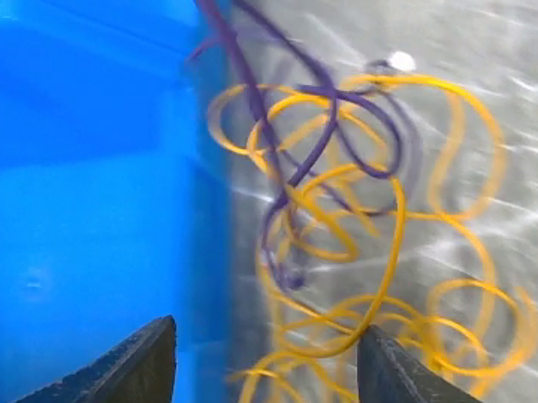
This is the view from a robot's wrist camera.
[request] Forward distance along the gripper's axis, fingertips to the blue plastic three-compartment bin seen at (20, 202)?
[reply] Around 0.137 metres.
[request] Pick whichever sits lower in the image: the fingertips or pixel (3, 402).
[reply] Pixel (3, 402).
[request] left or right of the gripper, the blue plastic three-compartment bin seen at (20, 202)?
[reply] Left.
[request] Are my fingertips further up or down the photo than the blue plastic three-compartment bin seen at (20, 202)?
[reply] Down.
